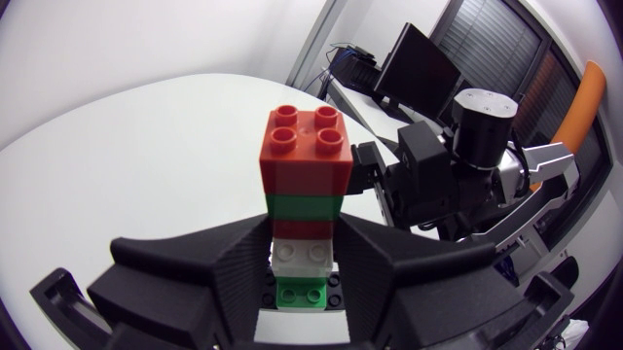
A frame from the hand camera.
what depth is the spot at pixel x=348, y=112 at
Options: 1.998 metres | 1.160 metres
1.160 metres
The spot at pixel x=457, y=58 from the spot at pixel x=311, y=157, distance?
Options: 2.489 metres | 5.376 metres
2.489 metres
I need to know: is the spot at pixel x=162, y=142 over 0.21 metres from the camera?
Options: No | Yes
Yes
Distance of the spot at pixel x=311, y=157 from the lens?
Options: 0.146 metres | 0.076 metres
0.076 metres
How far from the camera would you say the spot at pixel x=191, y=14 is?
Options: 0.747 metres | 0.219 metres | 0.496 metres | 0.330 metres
0.496 metres
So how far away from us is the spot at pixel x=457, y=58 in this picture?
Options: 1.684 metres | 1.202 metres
1.684 metres
